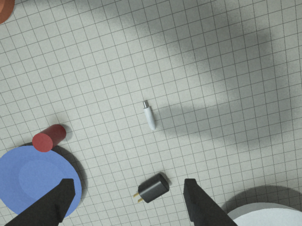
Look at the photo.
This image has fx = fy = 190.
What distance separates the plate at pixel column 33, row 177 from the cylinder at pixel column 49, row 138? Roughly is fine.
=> 116 millimetres
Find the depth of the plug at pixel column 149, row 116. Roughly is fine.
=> 286 millimetres
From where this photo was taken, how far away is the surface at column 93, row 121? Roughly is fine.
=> 302 millimetres
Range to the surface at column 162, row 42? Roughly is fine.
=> 268 millimetres
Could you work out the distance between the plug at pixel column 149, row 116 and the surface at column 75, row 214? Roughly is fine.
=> 243 millimetres
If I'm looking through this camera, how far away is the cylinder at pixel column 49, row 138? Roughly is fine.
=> 266 millimetres
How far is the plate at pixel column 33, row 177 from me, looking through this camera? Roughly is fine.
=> 327 millimetres
